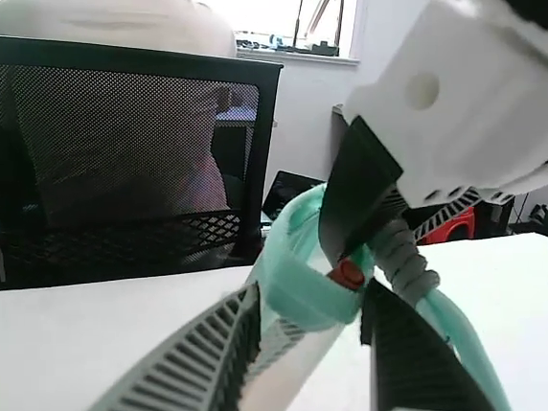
farther one between the spot at pixel (529, 362) and the spot at pixel (191, 178) = The spot at pixel (191, 178)
farther one between the spot at pixel (269, 25) and the spot at pixel (517, 392) = The spot at pixel (269, 25)
farther one between the spot at pixel (22, 122) and the spot at pixel (399, 391) = The spot at pixel (22, 122)
camera range to the spot at pixel (50, 295) = 446 mm
d(the spot at pixel (191, 178), the spot at pixel (517, 392)) = 547 mm
